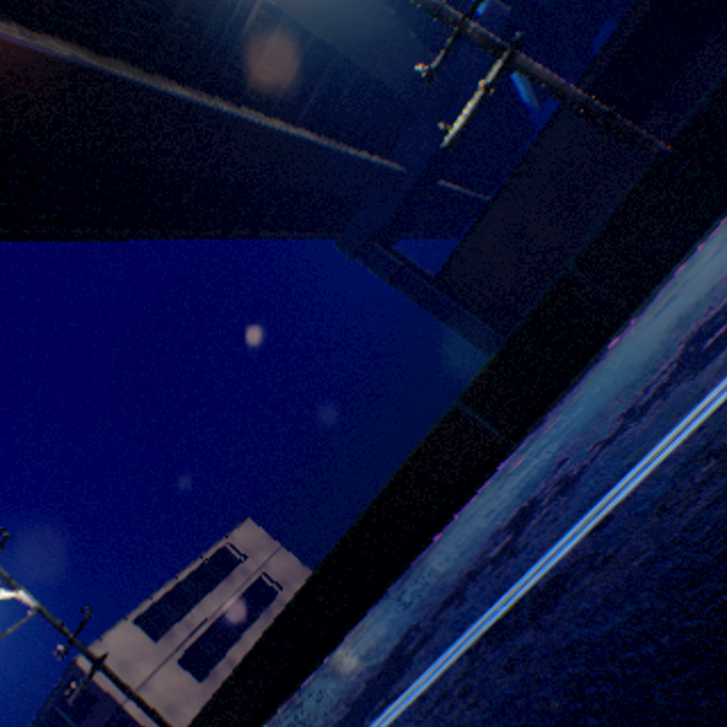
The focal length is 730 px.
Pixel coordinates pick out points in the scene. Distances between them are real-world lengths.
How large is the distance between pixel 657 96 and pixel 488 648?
20043mm

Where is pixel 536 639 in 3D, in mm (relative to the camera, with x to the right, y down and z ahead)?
(1040, 1719, 4545)

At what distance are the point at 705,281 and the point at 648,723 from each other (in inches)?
289

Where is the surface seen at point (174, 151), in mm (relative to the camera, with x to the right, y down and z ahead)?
(-5869, -6316, 22410)

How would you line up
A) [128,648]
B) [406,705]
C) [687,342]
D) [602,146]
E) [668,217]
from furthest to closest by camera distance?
[128,648]
[602,146]
[668,217]
[687,342]
[406,705]

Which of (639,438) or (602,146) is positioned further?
(602,146)

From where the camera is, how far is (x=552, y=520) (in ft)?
21.7

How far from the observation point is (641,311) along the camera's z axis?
1234cm

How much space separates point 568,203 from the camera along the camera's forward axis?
894 inches

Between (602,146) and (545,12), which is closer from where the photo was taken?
(602,146)

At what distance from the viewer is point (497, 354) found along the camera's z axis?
43.4 ft

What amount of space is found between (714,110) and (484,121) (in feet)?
157

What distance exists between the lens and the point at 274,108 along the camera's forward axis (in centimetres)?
2949

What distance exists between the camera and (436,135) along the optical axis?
47.4 metres

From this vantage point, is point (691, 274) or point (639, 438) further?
point (691, 274)

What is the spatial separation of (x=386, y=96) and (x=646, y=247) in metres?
30.5

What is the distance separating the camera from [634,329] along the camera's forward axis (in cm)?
1143

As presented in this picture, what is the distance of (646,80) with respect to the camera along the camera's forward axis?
2257 centimetres

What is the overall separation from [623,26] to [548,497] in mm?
18063

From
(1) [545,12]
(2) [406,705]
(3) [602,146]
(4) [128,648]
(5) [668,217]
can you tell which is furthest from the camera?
(1) [545,12]

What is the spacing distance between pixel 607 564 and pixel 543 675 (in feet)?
2.83

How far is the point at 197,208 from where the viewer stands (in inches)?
1178

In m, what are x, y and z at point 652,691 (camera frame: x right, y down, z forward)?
(1.11, 1.30, 2.93)
